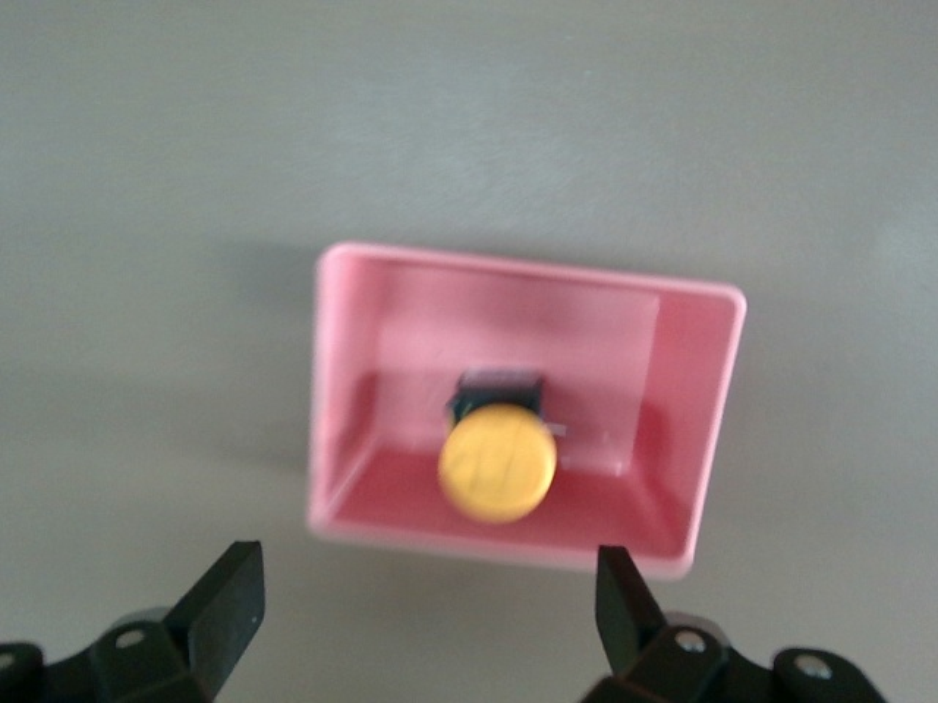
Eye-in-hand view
(1) How far is the pink bin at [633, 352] from my fingertips?
Solution: 0.145 m.
(2) Is the gripper going to be short of the yellow button even after moving 0.083 m in the direction it points? (Y/N)
Solution: N.
(3) If I want the jaws centered on the yellow button vertically in the wrist view, how far up or down do I go?
Solution: 0.021 m up.
(4) What direction, left or right, puts the gripper in line with the yellow button?
Solution: Right.
